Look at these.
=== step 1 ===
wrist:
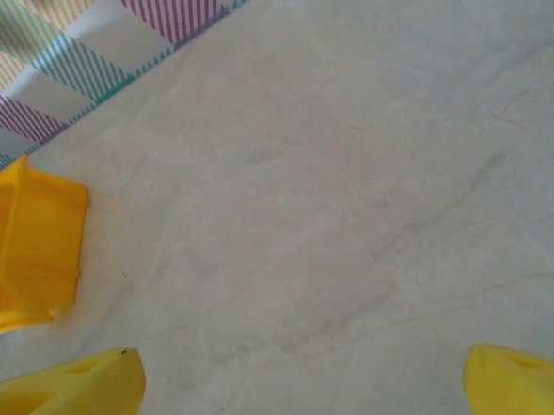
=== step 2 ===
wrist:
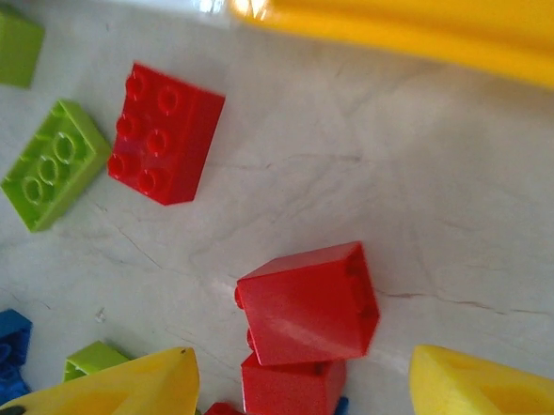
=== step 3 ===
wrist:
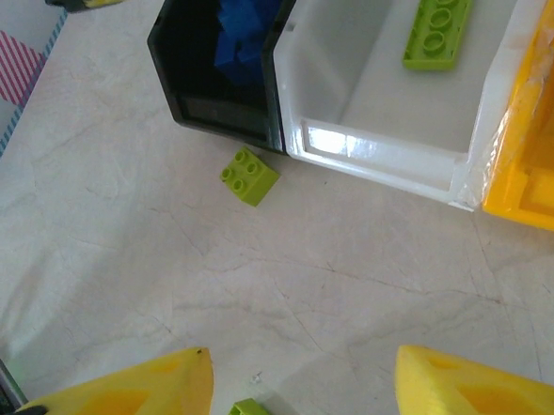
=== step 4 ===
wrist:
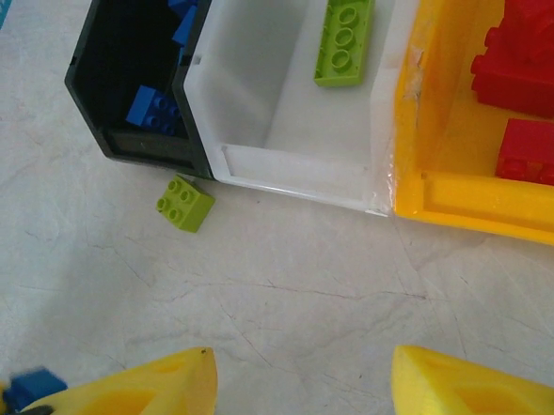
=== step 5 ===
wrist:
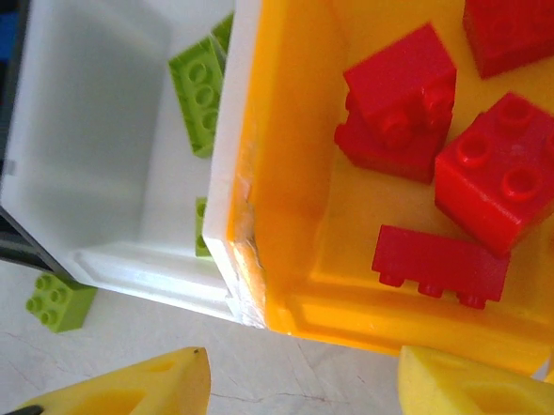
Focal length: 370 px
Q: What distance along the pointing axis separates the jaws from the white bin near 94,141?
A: 12.8cm
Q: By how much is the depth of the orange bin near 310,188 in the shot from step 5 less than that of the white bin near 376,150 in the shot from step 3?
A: 3.8cm
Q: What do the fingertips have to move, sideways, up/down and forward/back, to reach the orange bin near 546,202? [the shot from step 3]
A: 10.6cm right, 1.2cm up, 8.0cm forward
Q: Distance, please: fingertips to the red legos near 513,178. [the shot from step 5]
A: 7.6cm
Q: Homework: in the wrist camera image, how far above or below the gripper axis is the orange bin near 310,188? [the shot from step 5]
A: 1.6cm up
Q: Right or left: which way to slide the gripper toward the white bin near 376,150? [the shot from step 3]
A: right
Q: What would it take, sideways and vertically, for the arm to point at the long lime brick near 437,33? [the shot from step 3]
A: 8.6cm right, 8.0cm up
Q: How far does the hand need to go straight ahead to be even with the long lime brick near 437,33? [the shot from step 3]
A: 19.1cm
